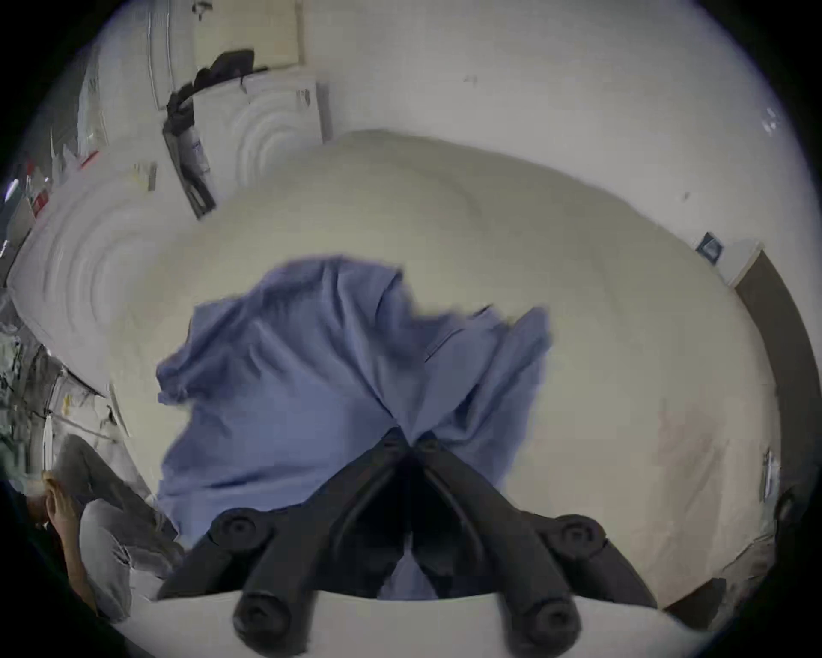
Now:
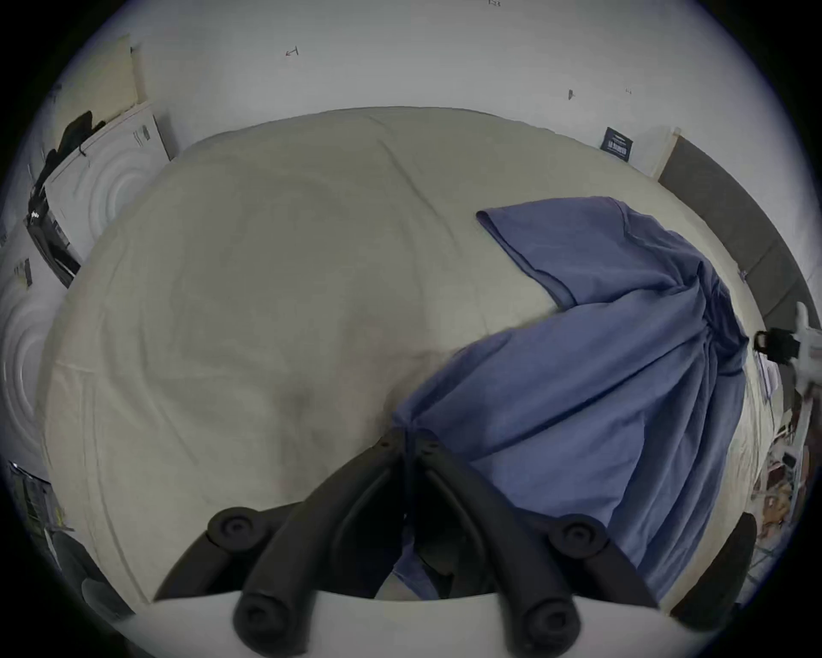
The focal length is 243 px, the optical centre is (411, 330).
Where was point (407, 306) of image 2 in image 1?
[618, 376]
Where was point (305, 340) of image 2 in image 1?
[584, 381]
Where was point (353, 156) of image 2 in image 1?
[563, 242]
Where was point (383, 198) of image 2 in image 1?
[597, 298]
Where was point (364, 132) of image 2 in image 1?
[553, 209]
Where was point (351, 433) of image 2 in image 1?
[603, 428]
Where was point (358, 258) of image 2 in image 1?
[597, 341]
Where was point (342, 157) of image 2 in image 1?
[556, 240]
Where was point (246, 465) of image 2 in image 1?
[561, 440]
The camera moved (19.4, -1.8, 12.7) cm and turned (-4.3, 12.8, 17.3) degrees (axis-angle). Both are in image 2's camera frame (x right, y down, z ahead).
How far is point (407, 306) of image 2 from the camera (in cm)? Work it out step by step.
Same point in image 1: (618, 376)
Lens distortion: too large to triangulate
Estimated depth ≈ 13.6 cm
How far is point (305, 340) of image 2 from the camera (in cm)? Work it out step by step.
Same point in image 1: (584, 381)
Lens distortion: too large to triangulate
Estimated depth ≈ 12.2 cm
